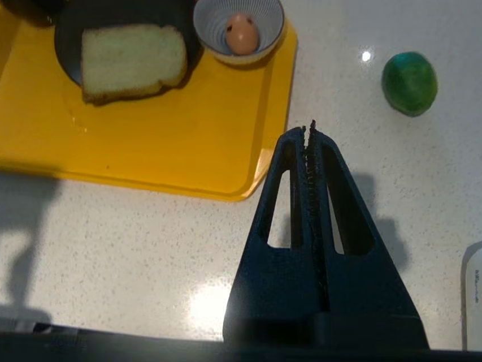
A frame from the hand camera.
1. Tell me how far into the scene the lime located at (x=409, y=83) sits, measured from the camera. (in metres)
0.44 metres
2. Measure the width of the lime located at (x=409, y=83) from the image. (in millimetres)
67 millimetres
